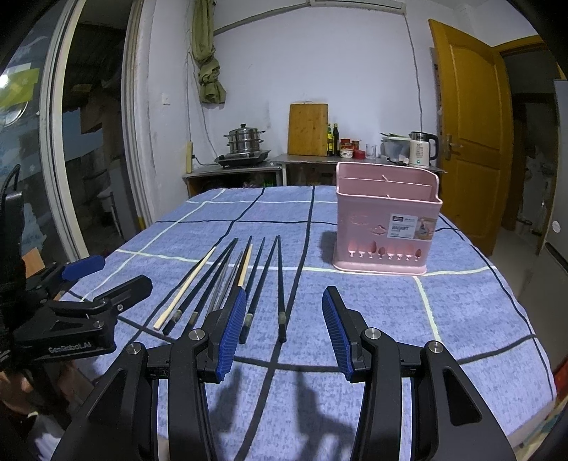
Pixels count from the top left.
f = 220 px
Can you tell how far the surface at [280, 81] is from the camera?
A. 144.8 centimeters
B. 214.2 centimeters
A
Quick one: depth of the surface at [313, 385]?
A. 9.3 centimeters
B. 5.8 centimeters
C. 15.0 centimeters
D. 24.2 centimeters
C
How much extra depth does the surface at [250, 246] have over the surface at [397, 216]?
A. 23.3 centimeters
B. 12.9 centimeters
B
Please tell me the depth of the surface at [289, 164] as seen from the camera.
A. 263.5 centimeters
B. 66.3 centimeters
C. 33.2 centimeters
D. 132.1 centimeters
D
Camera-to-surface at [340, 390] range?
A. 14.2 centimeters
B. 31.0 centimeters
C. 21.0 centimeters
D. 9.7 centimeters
A
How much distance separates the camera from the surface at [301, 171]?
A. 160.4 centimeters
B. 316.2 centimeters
A
